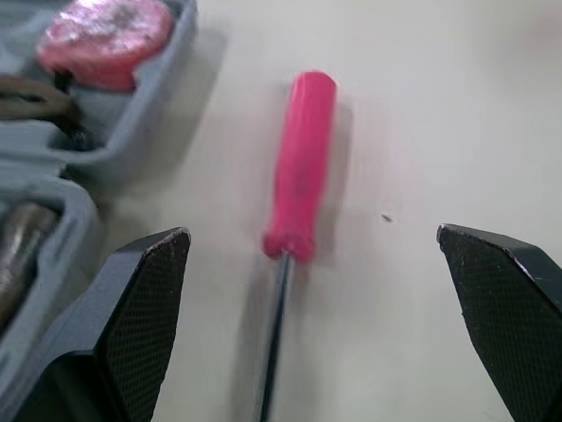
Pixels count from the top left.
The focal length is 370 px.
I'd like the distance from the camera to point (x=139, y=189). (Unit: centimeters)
Point (x=139, y=189) sits about 14.0 centimeters away.
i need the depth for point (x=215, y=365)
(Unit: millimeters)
Roughly 111 millimeters.
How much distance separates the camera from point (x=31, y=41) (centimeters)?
Approximately 17.5 centimeters.
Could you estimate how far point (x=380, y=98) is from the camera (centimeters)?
Around 17.0 centimeters.
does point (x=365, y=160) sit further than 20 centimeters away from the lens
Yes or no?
no
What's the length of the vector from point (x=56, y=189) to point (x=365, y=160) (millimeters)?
Roughly 115 millimeters.
